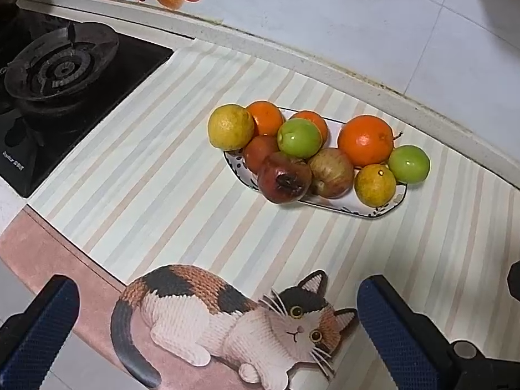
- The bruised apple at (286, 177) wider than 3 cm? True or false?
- True
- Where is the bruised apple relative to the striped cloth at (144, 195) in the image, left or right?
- Right
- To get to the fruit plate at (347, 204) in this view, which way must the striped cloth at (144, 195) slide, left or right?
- Right
